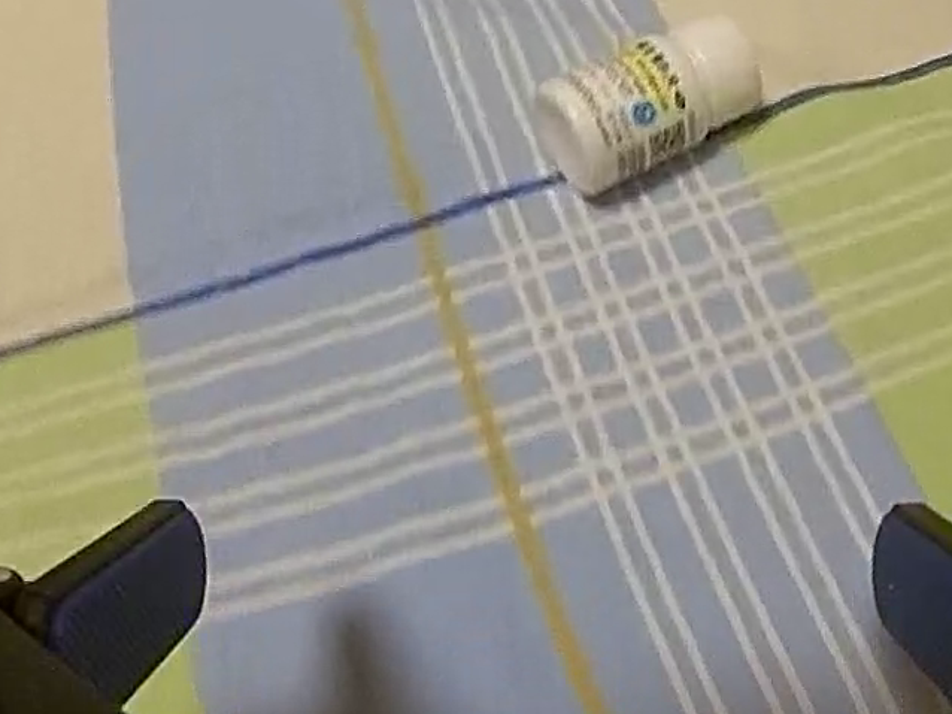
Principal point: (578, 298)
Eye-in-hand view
(1) Please provide the camera-relative position of the white bottle as an (x, y, z) triple in inches, using the convention x right, y down, z forward.
Solution: 0.8, -1.2, 9.4
